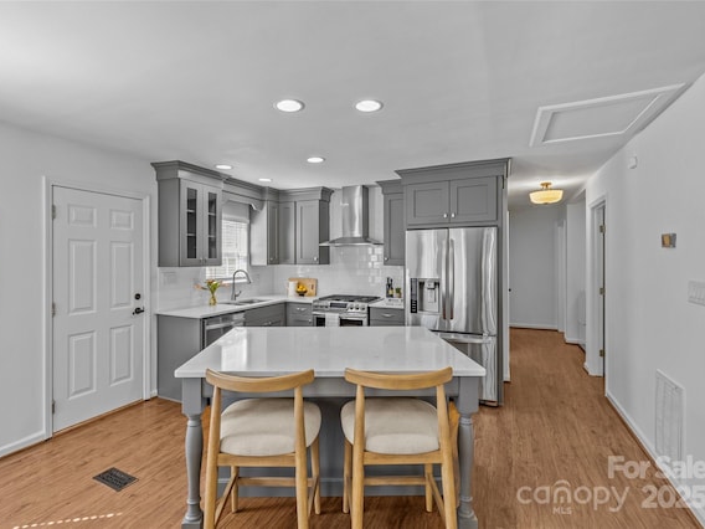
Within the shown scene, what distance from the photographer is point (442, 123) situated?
2894 millimetres

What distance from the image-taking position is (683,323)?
244cm

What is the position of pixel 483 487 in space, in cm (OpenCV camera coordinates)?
(82, 140, 253)

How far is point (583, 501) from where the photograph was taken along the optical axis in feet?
7.93

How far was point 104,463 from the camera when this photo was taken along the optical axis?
274 centimetres

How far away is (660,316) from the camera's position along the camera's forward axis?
2.76m

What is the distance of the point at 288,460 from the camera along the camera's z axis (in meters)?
1.84

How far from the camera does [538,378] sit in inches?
192

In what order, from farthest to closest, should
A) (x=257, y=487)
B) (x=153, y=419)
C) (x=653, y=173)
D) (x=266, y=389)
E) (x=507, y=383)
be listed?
(x=507, y=383) > (x=153, y=419) > (x=653, y=173) > (x=257, y=487) > (x=266, y=389)

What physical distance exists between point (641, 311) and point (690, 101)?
1.53 metres

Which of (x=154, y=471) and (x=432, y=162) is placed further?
(x=432, y=162)

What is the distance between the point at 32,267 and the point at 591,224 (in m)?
5.79

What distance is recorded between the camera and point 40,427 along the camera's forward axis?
304cm

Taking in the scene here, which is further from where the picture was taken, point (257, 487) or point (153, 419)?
point (153, 419)

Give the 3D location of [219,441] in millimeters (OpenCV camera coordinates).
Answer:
(-622, 821, 1830)

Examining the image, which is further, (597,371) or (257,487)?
(597,371)

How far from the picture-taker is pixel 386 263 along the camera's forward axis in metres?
4.93

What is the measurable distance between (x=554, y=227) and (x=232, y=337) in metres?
7.10

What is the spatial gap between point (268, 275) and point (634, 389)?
457 centimetres

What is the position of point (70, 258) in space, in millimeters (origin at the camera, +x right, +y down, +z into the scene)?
(-2388, -47, 3284)

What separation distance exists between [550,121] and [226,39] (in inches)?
87.1

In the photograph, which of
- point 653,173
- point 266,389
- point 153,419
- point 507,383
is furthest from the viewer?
point 507,383

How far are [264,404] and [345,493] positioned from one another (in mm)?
701
